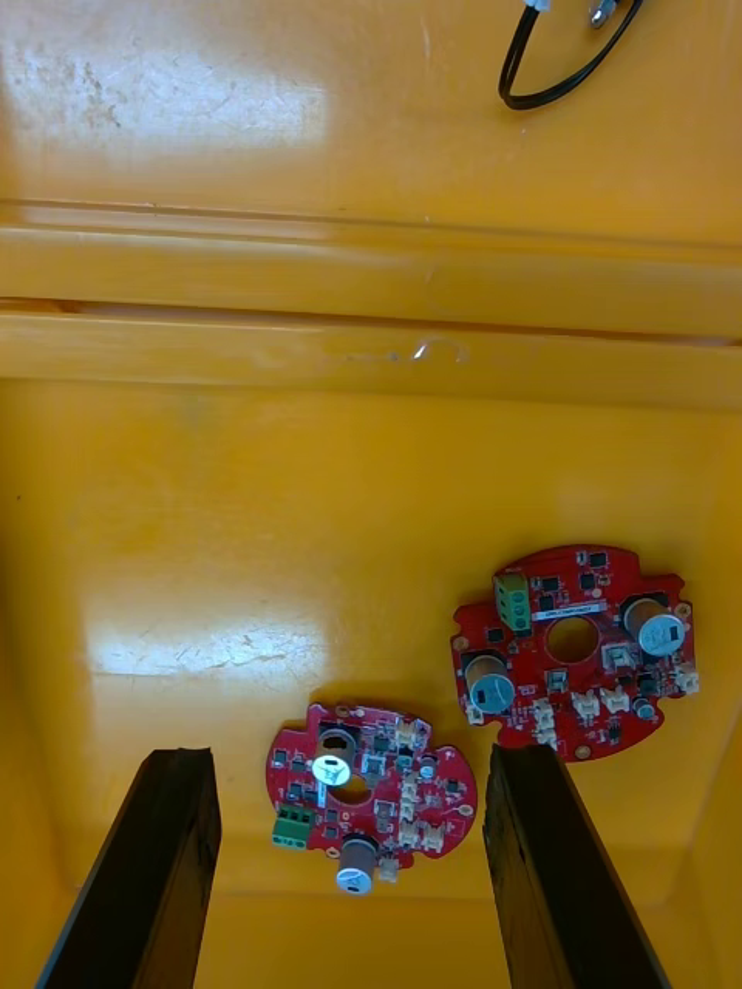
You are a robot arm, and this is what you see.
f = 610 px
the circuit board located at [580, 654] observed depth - 23.4 centimetres
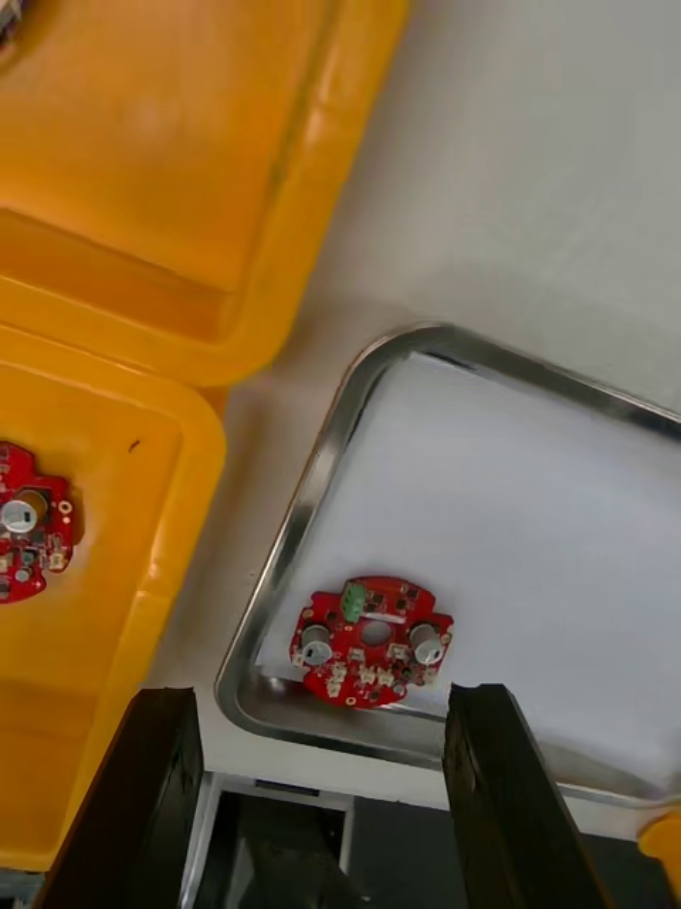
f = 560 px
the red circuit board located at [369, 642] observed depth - 32.3 centimetres
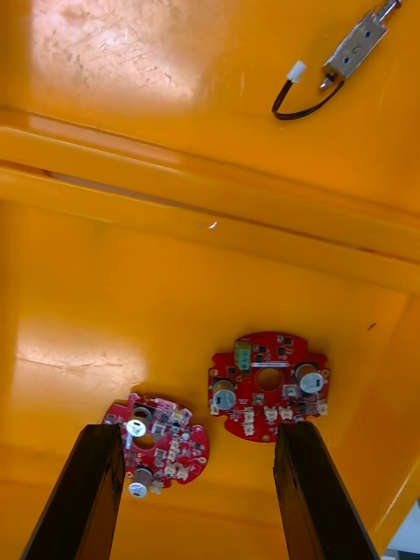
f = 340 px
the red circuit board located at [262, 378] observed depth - 26.0 centimetres
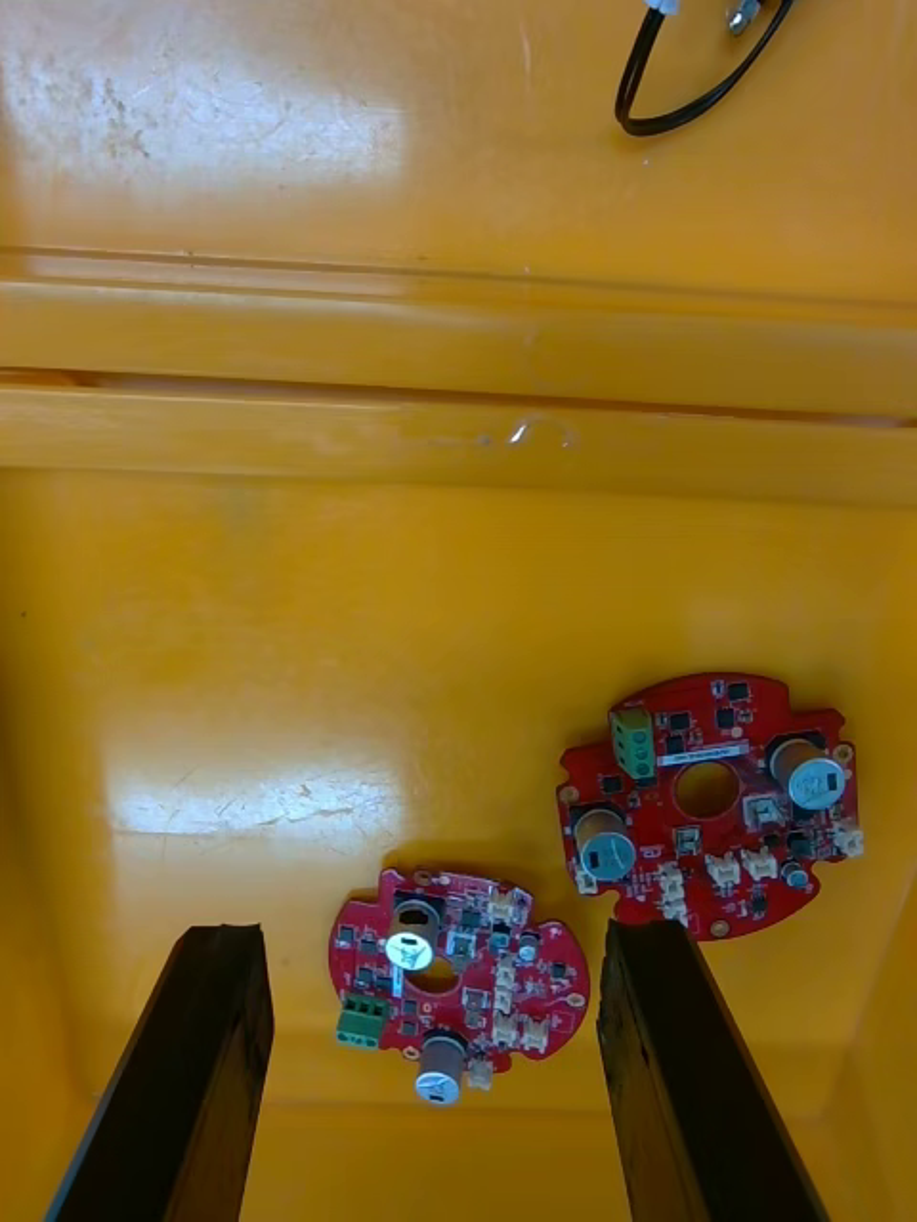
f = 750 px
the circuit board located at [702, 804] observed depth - 23.4 centimetres
